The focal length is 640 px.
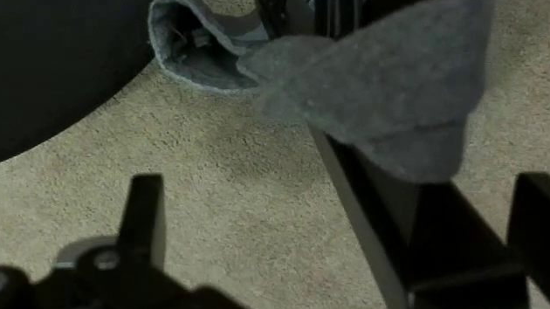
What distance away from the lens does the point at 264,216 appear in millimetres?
1207

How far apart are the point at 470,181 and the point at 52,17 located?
2.696 feet

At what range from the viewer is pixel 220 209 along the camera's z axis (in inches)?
47.38

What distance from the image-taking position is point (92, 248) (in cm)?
11.5

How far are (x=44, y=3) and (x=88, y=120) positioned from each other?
0.61 meters

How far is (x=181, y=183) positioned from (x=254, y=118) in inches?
7.64

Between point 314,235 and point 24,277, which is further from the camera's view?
point 314,235

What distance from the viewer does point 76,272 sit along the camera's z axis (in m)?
0.11

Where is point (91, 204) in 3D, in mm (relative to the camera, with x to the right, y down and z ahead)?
(-357, 97, 1216)

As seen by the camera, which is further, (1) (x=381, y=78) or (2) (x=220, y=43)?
(2) (x=220, y=43)

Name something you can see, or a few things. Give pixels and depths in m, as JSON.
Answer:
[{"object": "chair post", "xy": [462, 291], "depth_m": 0.135}, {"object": "grey strap", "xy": [402, 78], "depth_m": 0.130}]

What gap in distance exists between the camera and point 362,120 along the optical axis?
0.475ft

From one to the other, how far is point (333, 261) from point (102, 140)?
495 millimetres

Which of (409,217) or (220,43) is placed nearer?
(409,217)

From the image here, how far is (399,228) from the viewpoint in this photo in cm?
15.1

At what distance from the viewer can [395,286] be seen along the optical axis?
14.5cm

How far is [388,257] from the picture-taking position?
0.15 metres

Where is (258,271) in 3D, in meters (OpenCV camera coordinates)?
(-0.034, 0.231, 1.266)
